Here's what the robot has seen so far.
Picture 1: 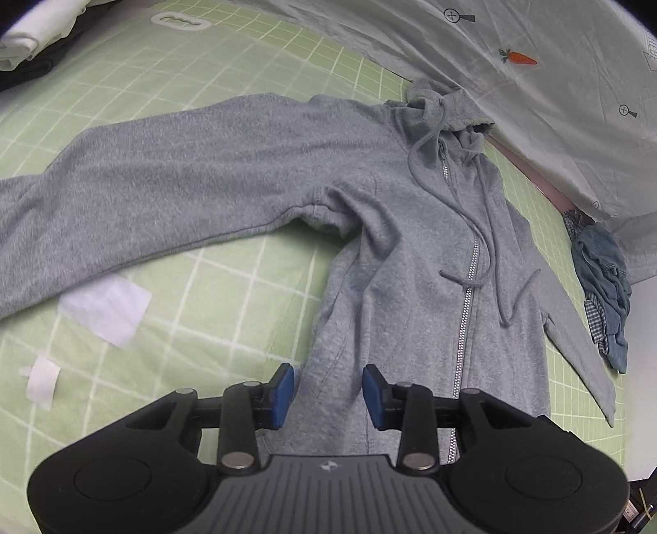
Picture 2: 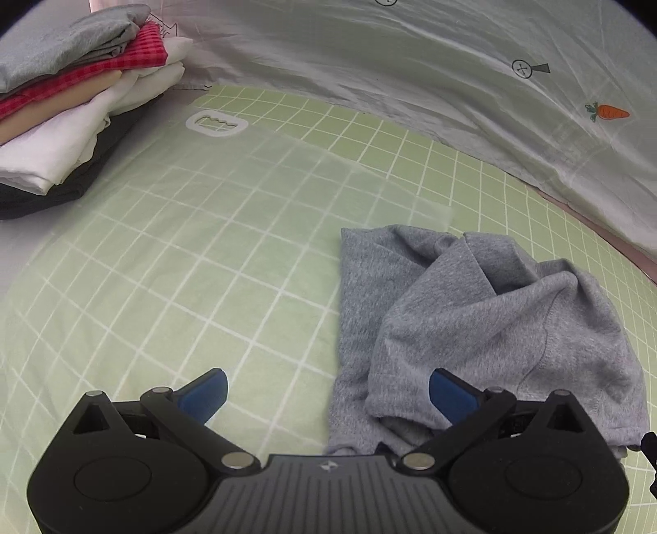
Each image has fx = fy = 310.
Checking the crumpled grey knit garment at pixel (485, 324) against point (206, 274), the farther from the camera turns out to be point (206, 274).
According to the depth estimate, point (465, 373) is 7.1 inches from the camera.
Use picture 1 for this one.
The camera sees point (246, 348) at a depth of 7.1 inches.
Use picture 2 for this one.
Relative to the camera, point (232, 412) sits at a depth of 7.4 inches.
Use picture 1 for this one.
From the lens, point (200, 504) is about 1.8 inches away.
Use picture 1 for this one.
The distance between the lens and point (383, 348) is 7.6 inches.
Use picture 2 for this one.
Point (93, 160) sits 10.1 inches from the camera.
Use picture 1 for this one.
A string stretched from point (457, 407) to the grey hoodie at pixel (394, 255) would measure 5.4 inches.
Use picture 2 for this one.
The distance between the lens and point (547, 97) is 10.0 inches.
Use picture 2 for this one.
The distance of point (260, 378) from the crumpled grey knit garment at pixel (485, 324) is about 5.9 inches.
